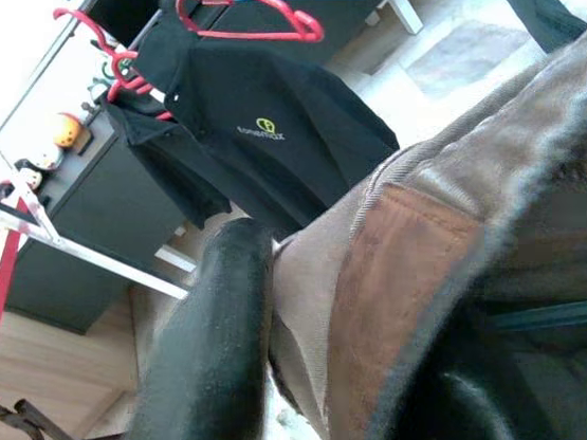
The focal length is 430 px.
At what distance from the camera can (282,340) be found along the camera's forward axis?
0.089 meters

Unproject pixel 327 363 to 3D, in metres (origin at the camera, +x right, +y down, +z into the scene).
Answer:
(0.006, 0.025, 0.075)

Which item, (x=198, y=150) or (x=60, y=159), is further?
(x=60, y=159)

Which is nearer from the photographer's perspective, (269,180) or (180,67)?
(180,67)

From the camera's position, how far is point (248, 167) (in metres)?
0.608

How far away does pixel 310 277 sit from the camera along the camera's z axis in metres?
0.084

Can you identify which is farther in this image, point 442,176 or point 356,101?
point 356,101

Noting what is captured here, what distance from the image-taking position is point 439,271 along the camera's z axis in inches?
2.67

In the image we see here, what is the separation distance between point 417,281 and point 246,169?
21.87 inches

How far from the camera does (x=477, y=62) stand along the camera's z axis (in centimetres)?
109.8

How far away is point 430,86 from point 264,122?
0.810 m

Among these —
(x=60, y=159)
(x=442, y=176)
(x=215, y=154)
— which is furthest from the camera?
(x=60, y=159)

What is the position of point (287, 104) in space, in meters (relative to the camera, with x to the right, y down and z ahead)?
(-0.008, -0.135, 0.485)

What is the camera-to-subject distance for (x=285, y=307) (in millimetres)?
84

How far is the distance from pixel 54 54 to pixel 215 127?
0.695 ft

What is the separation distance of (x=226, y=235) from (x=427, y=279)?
3.8 cm

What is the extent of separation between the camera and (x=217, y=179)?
66.9cm

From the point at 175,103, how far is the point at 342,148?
0.679 ft

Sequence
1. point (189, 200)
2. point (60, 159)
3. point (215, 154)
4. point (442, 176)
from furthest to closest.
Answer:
point (60, 159), point (189, 200), point (215, 154), point (442, 176)

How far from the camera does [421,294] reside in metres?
0.069

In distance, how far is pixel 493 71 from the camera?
1052mm

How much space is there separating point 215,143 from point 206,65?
0.445ft

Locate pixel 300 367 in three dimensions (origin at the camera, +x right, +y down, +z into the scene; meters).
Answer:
(0.001, 0.028, 0.081)
